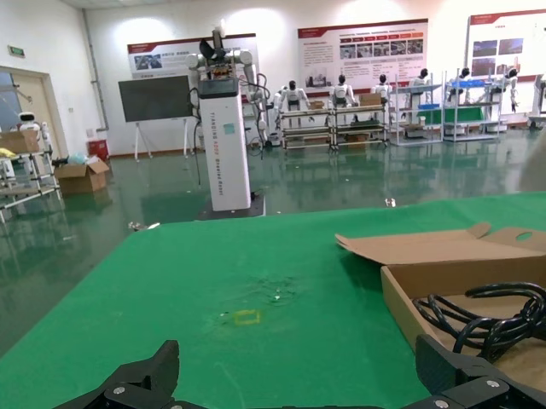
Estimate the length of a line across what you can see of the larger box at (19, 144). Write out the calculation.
Actual span ~ 27.3 cm
Edges: (18, 132), (20, 153)
Span in pixels = sqrt((20 - 18)**2 + (153 - 132)**2) = 21 px
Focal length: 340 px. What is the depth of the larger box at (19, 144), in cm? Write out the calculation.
Depth = focal length * actual span / span in pixels = 340 * 27.3 / 21 = 442.0 cm
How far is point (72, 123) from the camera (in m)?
6.163
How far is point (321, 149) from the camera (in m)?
5.667
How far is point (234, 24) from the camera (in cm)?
625.3
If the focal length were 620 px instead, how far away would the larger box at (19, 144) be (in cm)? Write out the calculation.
Depth = focal length * actual span / span in pixels = 620 * 27.3 / 21 = 806.0 cm
